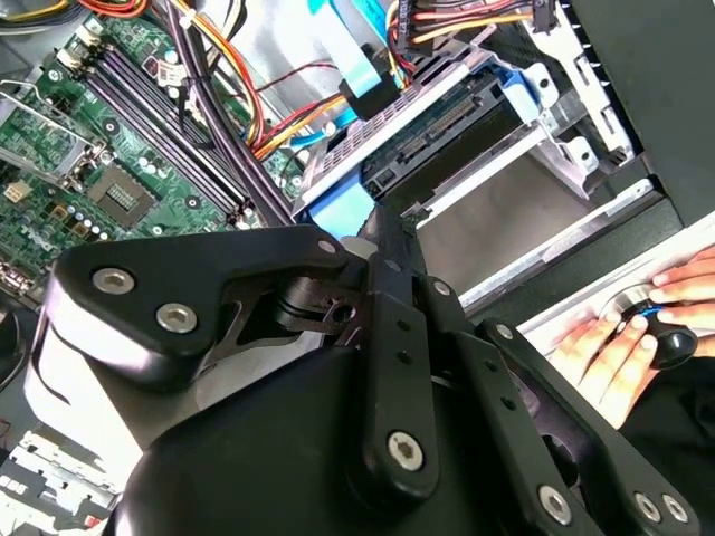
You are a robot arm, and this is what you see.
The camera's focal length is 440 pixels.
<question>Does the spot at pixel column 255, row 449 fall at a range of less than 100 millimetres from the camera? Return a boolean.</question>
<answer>True</answer>
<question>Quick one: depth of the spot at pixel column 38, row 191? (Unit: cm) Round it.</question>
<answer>33 centimetres</answer>
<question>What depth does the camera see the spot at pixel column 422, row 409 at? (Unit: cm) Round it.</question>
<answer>7 centimetres</answer>
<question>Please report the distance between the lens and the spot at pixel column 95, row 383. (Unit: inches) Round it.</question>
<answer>3 inches</answer>
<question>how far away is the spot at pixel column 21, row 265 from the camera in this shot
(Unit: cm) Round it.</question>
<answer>36 centimetres</answer>
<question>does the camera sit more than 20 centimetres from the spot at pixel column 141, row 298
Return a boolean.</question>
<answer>False</answer>
